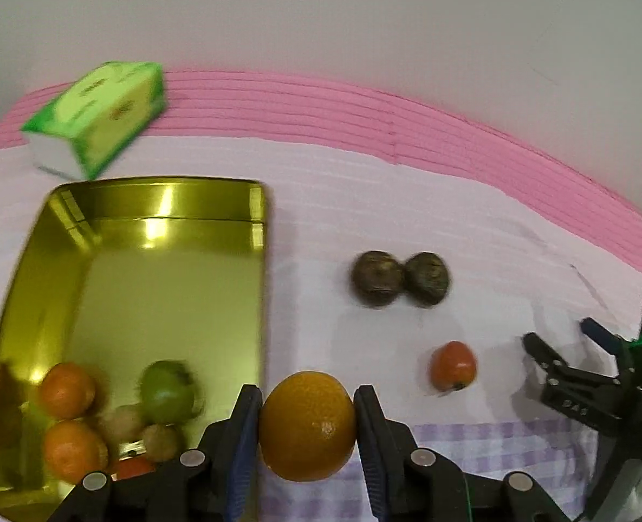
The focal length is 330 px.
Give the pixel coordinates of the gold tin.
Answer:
[170, 201]

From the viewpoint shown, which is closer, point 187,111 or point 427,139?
point 187,111

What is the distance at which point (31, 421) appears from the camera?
0.145 m

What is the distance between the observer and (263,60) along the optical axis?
37.5cm

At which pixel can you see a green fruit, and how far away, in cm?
(167, 394), 15.6 cm

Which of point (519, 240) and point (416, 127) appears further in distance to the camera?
point (416, 127)

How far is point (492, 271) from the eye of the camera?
28.5 cm

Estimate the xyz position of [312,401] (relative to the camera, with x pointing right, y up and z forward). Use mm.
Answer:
(-3, -45, 100)

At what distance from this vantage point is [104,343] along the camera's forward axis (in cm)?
18.9

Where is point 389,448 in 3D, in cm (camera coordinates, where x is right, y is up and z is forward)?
(1.9, -4.8, 7.6)

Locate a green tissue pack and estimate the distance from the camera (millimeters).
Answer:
(105, 109), 234 millimeters

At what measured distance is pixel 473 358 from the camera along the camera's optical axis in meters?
0.209

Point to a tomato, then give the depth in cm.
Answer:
[453,365], 20.5 cm

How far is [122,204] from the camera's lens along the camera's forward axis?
225mm

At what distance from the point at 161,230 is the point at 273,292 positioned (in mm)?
103

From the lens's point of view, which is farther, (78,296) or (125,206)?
(125,206)

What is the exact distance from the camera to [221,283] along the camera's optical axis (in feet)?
0.750

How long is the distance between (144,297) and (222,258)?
64 millimetres

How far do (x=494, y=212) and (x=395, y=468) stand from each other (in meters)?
0.324

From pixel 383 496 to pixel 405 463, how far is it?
10 mm

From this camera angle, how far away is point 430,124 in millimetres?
389
